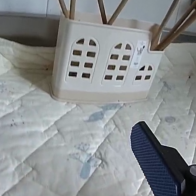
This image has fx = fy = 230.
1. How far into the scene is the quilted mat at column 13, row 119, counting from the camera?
12.5 in
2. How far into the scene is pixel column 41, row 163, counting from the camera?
10.6 in
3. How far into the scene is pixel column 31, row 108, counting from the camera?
13.8 in
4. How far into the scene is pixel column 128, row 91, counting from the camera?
16.5 in
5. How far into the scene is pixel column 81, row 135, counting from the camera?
12.9 in
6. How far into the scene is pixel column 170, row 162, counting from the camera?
3.4 in
